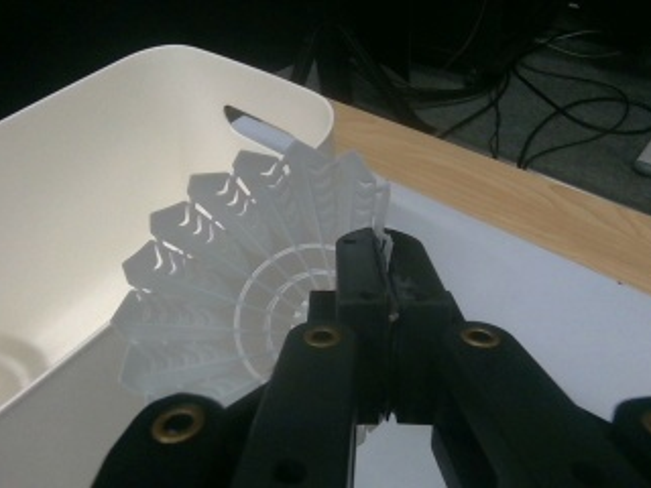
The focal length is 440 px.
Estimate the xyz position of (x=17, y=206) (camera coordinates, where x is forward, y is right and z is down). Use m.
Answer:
(0.292, -0.203, -0.025)

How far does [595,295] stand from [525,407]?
297mm

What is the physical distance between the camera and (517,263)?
0.331 m

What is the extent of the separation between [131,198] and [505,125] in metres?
1.357

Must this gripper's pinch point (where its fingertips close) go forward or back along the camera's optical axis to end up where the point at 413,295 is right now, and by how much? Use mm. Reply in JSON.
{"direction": "back", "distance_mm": 32}

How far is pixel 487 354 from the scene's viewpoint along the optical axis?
0.066 metres

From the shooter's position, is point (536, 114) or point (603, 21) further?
point (603, 21)

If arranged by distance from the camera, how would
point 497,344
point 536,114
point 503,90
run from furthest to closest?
point 503,90 → point 536,114 → point 497,344

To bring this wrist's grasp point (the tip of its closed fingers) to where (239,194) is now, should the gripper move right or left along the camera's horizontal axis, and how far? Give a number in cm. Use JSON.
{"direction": "left", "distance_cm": 4.2}

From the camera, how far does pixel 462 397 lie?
0.063 m

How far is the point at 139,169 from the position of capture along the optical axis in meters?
0.346

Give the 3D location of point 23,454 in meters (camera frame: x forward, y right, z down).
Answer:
(0.162, -0.110, 0.077)

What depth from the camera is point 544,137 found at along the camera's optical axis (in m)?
1.363

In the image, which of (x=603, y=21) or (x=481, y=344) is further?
(x=603, y=21)

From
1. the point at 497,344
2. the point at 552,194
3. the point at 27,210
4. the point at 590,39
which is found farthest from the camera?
the point at 590,39

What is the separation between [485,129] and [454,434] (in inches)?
59.55

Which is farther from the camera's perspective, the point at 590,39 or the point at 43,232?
the point at 590,39

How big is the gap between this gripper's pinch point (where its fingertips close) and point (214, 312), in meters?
0.072

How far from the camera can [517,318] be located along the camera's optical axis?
0.302 metres

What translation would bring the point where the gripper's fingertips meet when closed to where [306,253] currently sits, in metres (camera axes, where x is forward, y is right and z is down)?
(0.051, -0.017, -0.003)

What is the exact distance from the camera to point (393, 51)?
144.0cm

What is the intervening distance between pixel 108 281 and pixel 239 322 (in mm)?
243

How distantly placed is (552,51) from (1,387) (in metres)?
1.915

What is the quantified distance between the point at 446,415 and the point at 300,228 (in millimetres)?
103

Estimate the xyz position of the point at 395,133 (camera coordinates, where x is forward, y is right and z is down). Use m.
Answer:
(0.483, 0.077, -0.121)

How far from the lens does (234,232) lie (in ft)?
0.538

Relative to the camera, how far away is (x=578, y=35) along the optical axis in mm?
1691
